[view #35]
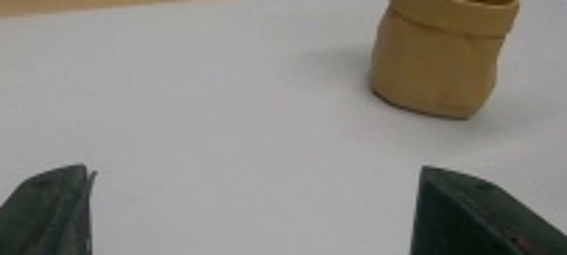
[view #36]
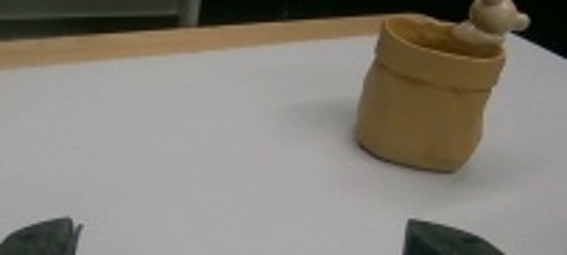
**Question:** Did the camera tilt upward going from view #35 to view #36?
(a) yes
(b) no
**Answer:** (a)

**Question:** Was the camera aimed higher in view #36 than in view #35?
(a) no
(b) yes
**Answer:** (b)

